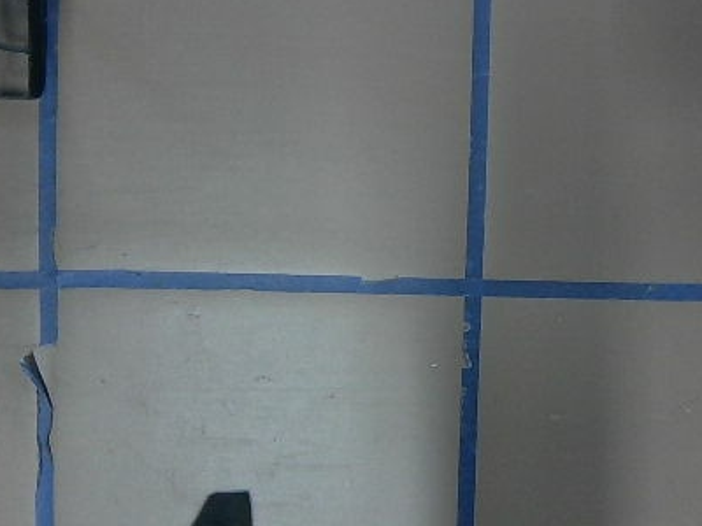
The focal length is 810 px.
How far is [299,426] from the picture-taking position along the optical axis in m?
0.478

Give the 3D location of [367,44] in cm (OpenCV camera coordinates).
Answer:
(0.9, -12.3, 45.4)

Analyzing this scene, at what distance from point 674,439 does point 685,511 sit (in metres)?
0.043

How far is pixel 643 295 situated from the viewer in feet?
1.493

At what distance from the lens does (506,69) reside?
44.9 cm

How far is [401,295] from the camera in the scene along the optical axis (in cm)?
46.6

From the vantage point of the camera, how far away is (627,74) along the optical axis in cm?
44.4

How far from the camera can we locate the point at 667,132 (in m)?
0.445

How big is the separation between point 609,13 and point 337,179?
0.180m

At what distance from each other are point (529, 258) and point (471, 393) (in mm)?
85

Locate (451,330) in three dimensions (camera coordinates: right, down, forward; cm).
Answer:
(5.8, 3.9, 46.6)

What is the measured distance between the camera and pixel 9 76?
0.468 m

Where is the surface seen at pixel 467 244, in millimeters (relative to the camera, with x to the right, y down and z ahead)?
(67, -10, 460)

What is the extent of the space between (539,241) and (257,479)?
0.213 meters

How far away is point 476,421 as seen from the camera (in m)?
0.470

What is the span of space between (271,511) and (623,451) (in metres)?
0.207

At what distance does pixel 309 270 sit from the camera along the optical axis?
469 millimetres

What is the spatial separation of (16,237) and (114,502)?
0.161 metres
